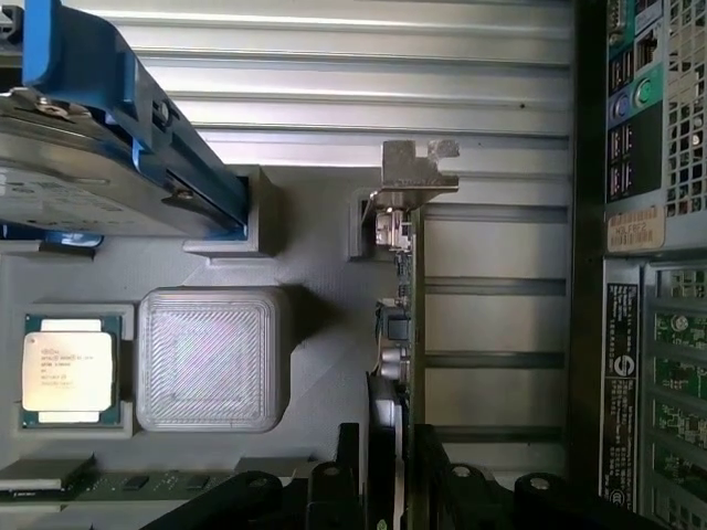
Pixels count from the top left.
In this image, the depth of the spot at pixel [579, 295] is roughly 21 cm.
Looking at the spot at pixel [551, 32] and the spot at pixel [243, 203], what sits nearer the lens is the spot at pixel [243, 203].
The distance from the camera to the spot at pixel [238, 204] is 17 cm.
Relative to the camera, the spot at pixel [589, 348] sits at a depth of 21 cm.
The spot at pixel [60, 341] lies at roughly 20 cm from the camera.
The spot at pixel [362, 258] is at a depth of 21 cm.
